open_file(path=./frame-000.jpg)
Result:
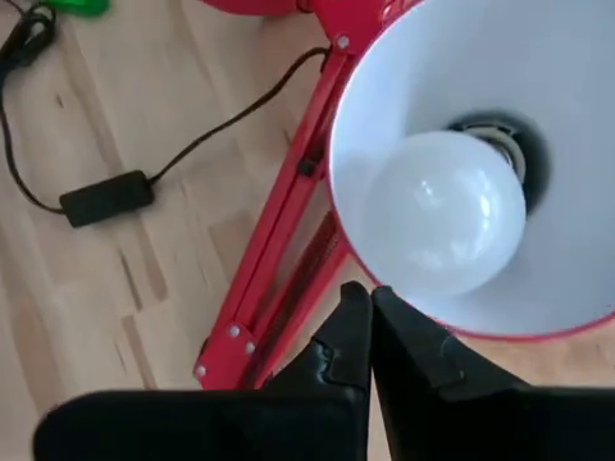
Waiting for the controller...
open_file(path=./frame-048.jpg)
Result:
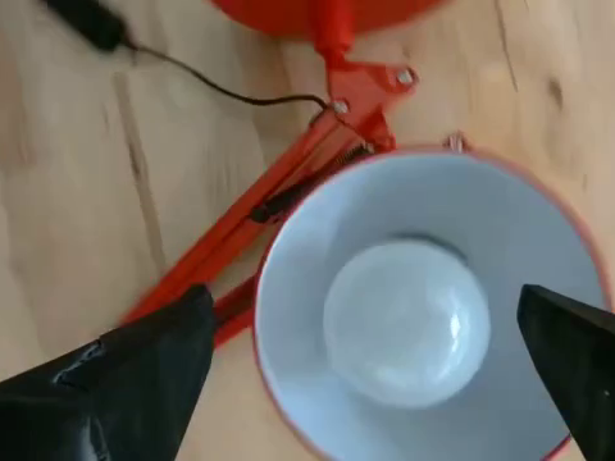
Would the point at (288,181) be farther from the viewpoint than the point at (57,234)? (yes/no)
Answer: No.
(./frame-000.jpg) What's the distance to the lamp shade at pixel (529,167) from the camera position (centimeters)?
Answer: ~15 cm.
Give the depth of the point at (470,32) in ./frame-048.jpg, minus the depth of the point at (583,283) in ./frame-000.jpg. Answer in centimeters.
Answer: 14 cm.
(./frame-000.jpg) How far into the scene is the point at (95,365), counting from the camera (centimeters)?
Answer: ~31 cm.
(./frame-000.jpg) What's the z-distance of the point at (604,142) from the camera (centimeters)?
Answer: ~14 cm.
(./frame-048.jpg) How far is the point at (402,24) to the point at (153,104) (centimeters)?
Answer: ~18 cm.
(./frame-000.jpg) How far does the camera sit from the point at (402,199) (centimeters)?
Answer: ~14 cm.
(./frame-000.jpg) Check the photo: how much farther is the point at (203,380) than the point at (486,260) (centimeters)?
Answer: ~12 cm.
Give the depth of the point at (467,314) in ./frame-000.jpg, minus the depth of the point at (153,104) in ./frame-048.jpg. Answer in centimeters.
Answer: -15 cm.
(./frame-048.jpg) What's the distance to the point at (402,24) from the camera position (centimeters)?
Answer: ~28 cm.
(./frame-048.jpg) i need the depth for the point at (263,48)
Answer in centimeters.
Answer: ~28 cm.
